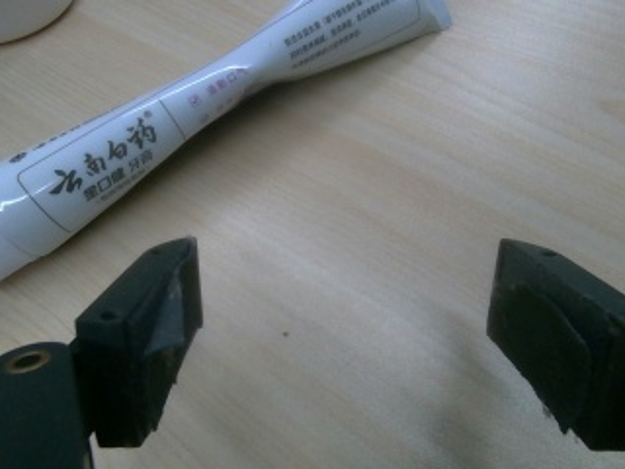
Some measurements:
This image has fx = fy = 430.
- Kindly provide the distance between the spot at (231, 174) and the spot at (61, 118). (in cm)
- 7.8 cm
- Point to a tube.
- (135, 137)
